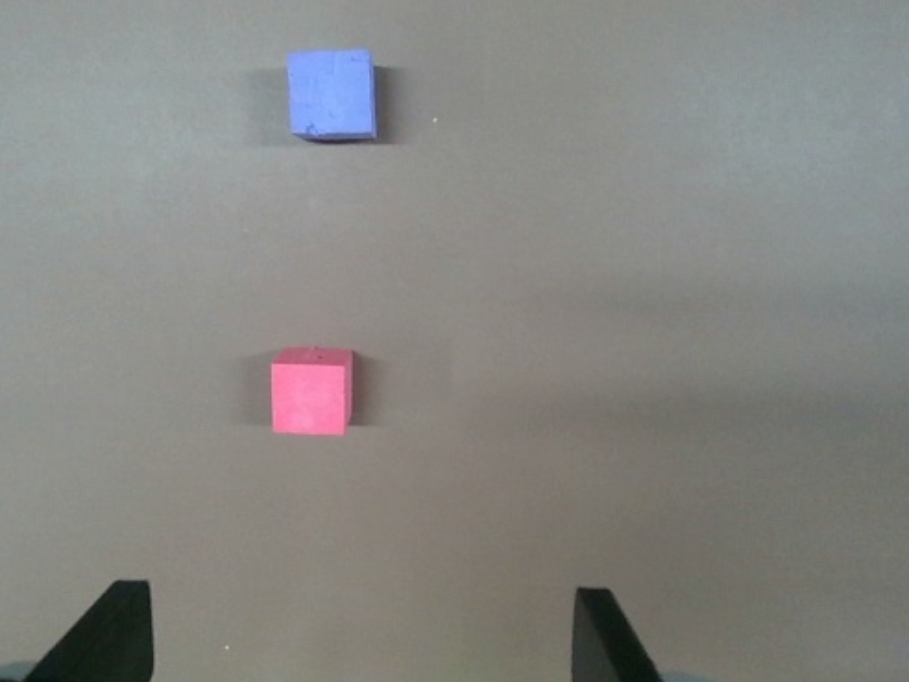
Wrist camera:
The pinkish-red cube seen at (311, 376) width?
Roughly 6.5 centimetres.
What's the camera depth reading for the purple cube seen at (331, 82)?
Roughly 52.7 centimetres.
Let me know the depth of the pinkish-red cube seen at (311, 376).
Roughly 57.8 centimetres.
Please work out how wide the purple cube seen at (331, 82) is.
Roughly 6.3 centimetres.
